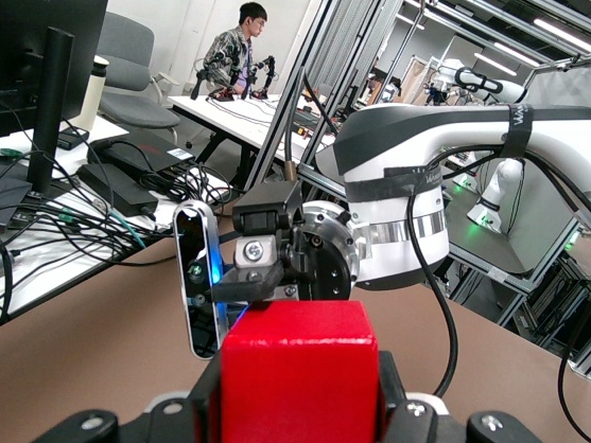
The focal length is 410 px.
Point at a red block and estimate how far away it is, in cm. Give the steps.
Pixel: (300, 382)
Endpoints: (221, 383), (378, 383)
Apparent size = 378 - 221 = 157 px
Real size: about 4.9 cm
Distance = focal length * real size / apparent size = 410 * 4.9 / 157 = 12.8 cm
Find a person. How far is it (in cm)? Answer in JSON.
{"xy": [232, 50], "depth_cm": 258.5}
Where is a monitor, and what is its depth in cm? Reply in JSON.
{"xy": [39, 32], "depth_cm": 79.7}
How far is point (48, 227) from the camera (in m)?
0.767
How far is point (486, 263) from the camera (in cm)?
198.7
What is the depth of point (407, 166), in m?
0.354
